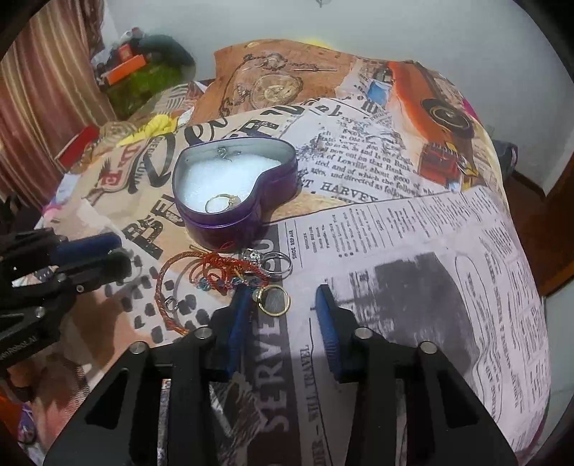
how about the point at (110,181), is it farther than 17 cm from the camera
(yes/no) Yes.
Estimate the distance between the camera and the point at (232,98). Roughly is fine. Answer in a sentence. The distance between the camera and the point at (232,98) comes out to 45 cm.
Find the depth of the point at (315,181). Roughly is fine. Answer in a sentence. The picture puts the point at (315,181) at a depth of 19 cm.
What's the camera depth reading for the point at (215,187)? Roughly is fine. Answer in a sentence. From the viewpoint of this photo, the point at (215,187) is 16 cm away.
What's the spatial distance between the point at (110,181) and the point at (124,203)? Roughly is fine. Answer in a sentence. The straight-line distance between the point at (110,181) and the point at (124,203) is 7 cm.
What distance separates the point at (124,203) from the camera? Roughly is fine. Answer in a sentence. The z-distance from the camera to the point at (124,203) is 21 cm.
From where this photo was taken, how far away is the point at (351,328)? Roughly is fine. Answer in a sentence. The point at (351,328) sits 8 cm from the camera.
